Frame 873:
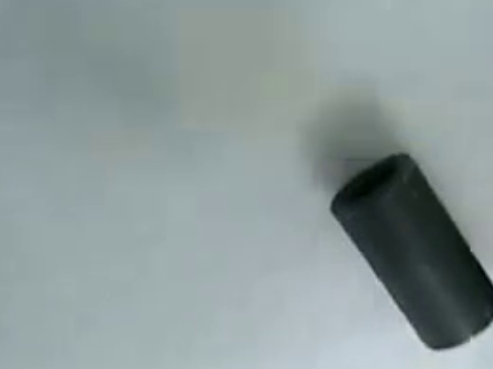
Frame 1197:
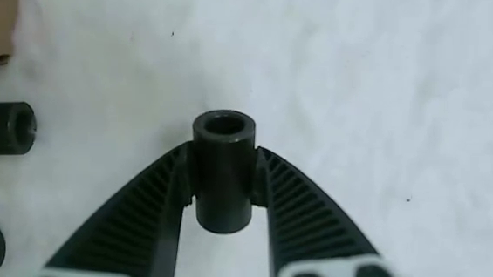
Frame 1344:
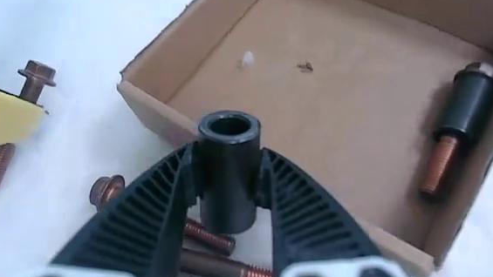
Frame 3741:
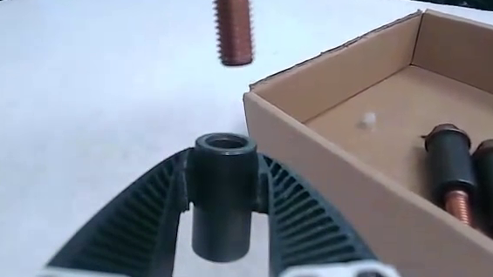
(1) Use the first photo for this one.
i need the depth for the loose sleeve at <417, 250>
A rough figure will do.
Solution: It's 6 in away.
